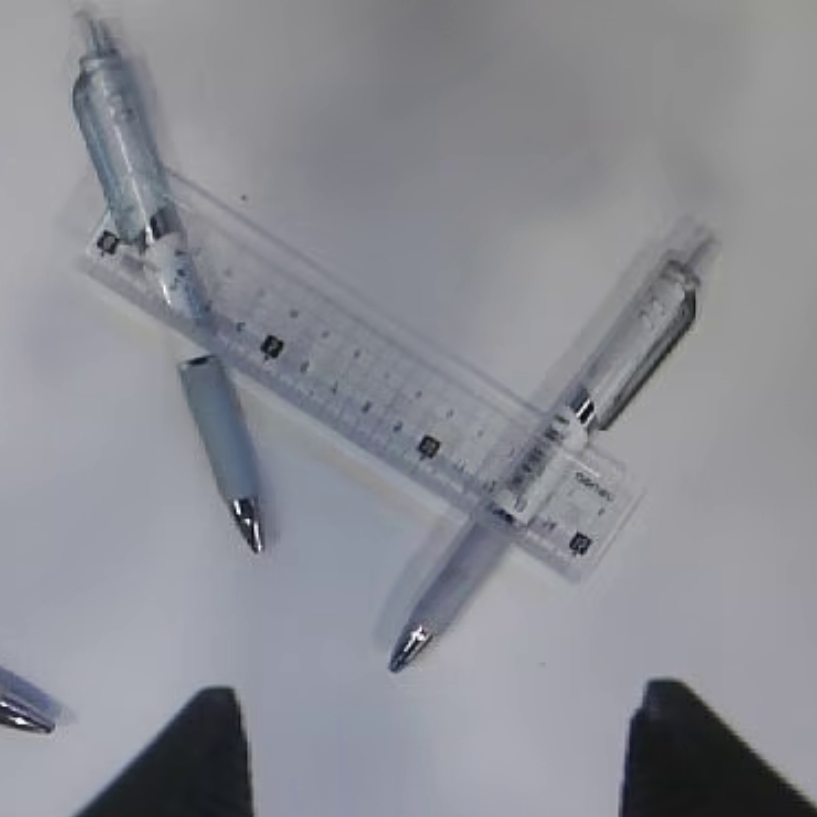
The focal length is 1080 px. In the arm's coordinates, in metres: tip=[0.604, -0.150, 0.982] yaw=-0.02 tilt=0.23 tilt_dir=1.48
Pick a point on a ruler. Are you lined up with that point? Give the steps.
Ruler: pixel (365, 378)
Going straight down, the gripper lands at: (410, 454)
Error right in the image ≈ -0.012 m
Error up in the image ≈ 0.020 m
Image right, in the arm's axes = (cos(yaw), sin(yaw)) = (cos(-0.02), sin(-0.02)) = (1.000, -0.020)
Image up, in the arm's axes = (-sin(yaw), cos(yaw)) = (0.020, 1.000)
Move = error right × image right + error up × image up = -0.012 × (1.000, -0.020) + 0.020 × (0.020, 1.000) = (-0.012, 0.020) m
Goal = tip + move = (0.604, -0.150) + (-0.012, 0.020) = (0.592, -0.130) m
Distance to move = √((-0.012)² + 0.020²) = 0.023 m
Lined up (within 0.02 m)? 0.023 ≥ 0.02, so no
